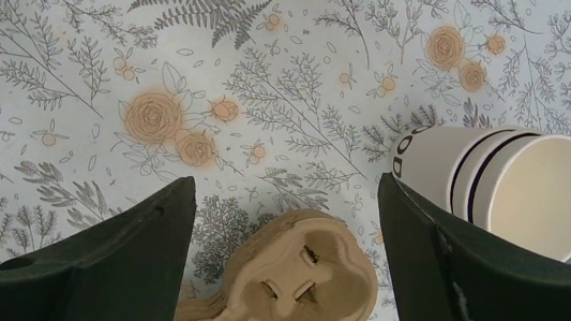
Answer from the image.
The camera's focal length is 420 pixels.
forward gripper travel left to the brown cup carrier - 42mm
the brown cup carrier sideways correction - Right 7mm
